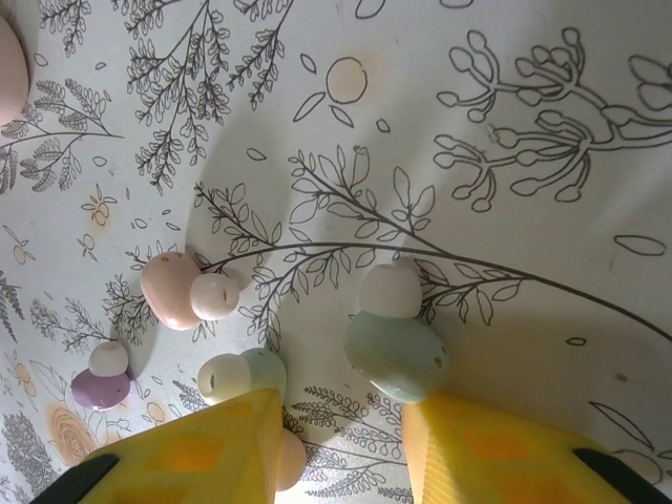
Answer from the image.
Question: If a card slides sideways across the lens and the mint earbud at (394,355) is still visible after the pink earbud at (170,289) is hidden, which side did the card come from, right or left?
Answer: left

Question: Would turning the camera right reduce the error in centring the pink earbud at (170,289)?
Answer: no

